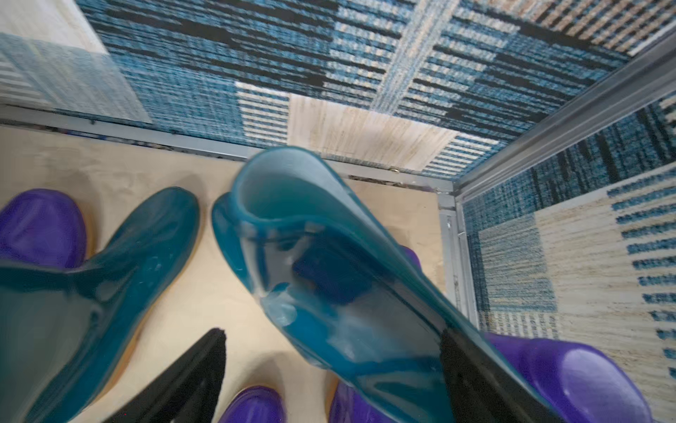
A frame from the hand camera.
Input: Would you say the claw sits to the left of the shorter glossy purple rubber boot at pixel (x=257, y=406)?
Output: Nope.
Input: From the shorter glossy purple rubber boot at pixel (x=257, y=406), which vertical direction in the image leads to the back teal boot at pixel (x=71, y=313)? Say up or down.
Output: up
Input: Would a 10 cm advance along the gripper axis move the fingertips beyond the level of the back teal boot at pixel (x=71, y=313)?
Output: Yep.
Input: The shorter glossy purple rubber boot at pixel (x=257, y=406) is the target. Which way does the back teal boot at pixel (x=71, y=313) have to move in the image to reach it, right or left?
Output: right
